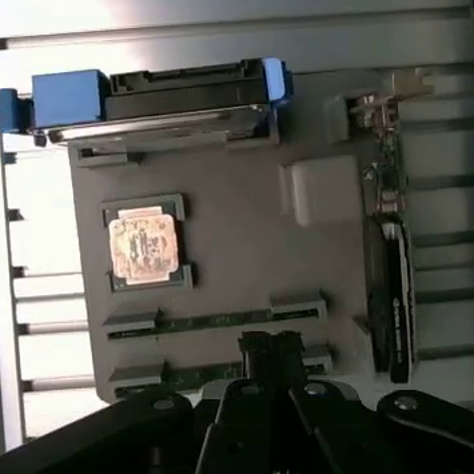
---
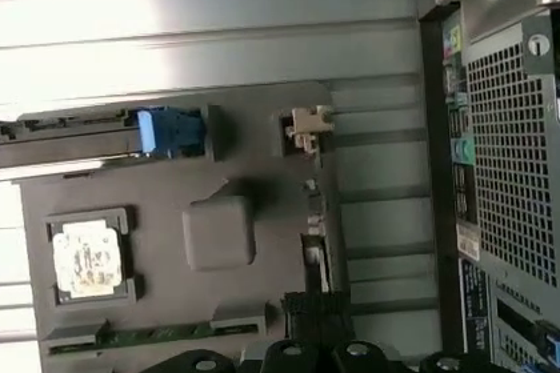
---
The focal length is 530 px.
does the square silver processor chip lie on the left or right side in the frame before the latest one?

Left

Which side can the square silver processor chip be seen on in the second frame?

Left

